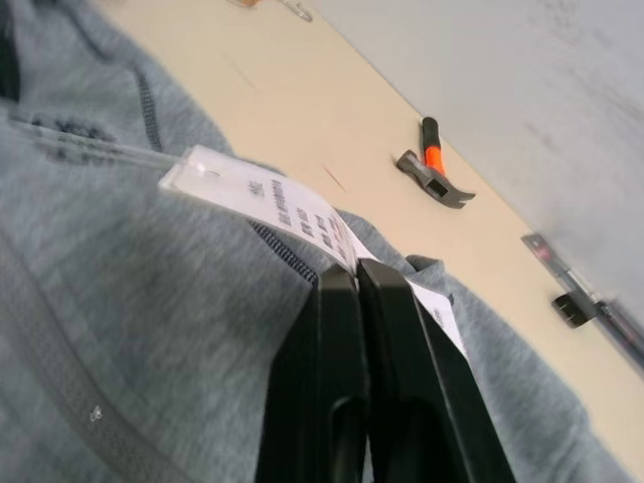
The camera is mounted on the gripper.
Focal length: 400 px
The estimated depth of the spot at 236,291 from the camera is 5 inches.
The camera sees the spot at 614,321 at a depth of 18 inches.
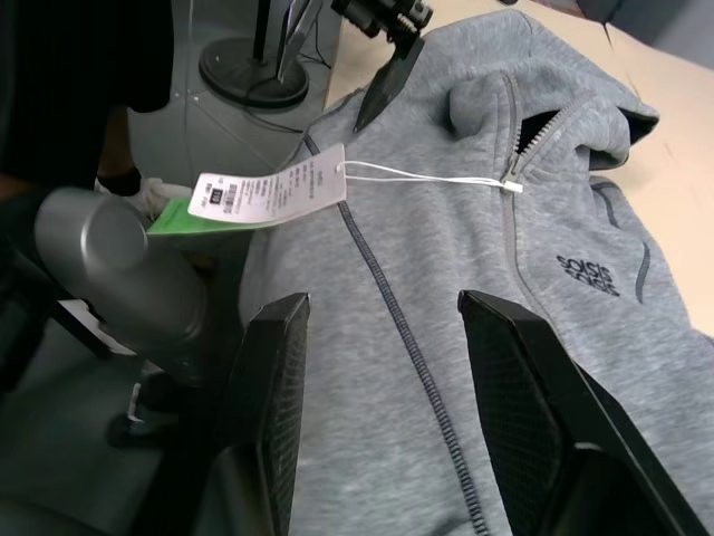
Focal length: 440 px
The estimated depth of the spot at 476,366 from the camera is 4 inches.
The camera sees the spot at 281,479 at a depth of 3 inches.
